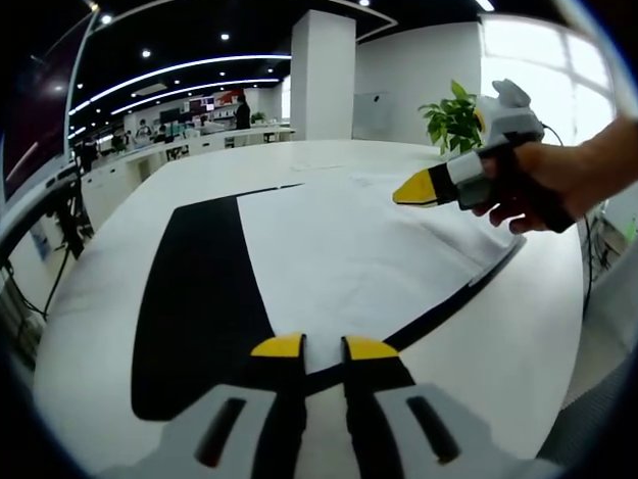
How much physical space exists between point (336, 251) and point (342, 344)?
0.322ft

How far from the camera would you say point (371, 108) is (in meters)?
2.950

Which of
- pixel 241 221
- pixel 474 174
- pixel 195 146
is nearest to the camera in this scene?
pixel 474 174

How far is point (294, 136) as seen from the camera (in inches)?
112.05

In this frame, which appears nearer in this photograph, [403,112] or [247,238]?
[247,238]

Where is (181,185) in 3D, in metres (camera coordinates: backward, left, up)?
(-0.417, 0.323, 0.126)

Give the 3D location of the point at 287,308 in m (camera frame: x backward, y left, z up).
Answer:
(-0.142, 0.022, -0.048)

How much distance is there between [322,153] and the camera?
67.3 centimetres

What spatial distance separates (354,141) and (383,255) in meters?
1.032

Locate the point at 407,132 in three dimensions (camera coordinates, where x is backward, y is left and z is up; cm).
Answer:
(-259.5, -125.3, 152.4)

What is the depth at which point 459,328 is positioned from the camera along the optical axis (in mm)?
122

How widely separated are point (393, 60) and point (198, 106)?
4.009 meters

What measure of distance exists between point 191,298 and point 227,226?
120 millimetres

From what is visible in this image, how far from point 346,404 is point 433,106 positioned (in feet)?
3.469

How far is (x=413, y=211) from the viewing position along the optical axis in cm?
26.1

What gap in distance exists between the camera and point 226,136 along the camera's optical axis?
192.4 centimetres

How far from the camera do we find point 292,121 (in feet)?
9.164

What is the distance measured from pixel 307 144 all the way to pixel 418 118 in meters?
2.392

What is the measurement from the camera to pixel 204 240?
0.219 metres

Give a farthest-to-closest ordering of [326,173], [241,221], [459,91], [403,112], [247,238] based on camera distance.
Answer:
[403,112] → [459,91] → [326,173] → [241,221] → [247,238]

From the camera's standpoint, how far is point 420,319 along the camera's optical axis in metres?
0.134

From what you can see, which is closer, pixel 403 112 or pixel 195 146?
pixel 195 146

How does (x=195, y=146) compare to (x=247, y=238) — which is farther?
(x=195, y=146)
